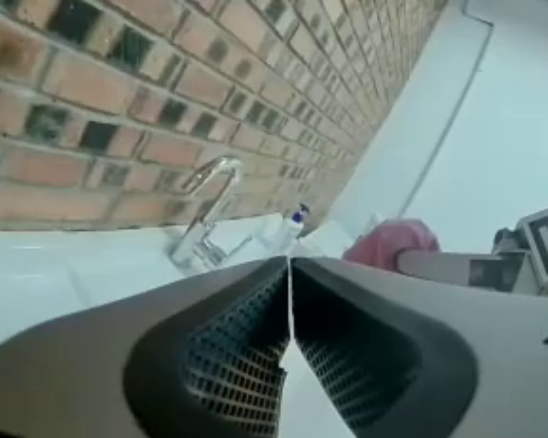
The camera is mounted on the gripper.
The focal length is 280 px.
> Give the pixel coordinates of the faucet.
(198, 237)
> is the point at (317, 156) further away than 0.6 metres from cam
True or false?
True
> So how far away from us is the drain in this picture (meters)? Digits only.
Drain not visible
